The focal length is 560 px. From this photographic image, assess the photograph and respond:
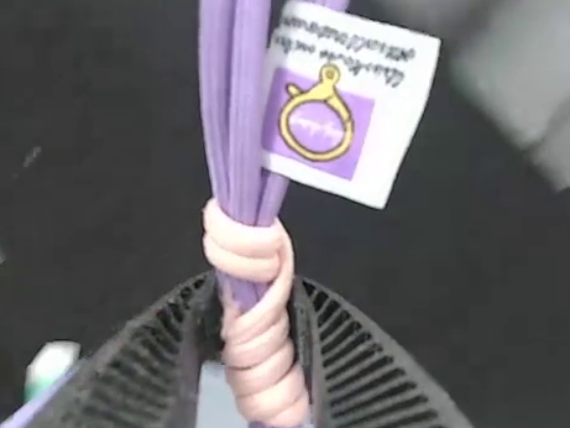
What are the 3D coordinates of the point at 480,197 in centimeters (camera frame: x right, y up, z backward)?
(15.3, 1.3, -43.9)

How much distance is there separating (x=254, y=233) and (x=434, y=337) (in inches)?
12.19

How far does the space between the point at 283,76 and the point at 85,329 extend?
284mm

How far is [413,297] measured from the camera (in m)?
0.39

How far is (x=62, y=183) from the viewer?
1.200 feet

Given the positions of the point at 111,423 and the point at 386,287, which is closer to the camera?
the point at 111,423

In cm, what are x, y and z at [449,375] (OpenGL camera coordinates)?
(10.9, -10.7, -37.7)

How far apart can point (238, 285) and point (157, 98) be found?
320mm

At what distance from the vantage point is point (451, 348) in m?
0.39

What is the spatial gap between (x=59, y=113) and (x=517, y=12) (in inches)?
17.51

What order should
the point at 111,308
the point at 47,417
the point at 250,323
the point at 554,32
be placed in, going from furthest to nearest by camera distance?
1. the point at 554,32
2. the point at 111,308
3. the point at 250,323
4. the point at 47,417

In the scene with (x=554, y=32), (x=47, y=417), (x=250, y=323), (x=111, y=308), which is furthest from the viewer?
(x=554, y=32)

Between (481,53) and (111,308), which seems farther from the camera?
(481,53)

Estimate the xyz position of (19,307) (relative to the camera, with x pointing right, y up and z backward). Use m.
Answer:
(-0.156, -0.055, -0.332)

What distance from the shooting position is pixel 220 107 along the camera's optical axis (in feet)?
0.31

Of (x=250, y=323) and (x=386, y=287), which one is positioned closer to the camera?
(x=250, y=323)

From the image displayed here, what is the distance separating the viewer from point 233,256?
0.11 metres

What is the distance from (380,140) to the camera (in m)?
0.10

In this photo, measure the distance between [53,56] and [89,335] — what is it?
0.20 metres

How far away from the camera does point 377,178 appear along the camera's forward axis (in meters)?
0.10

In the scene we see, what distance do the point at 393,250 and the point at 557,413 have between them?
153 mm

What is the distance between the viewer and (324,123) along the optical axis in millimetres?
96

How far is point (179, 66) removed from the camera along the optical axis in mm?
420
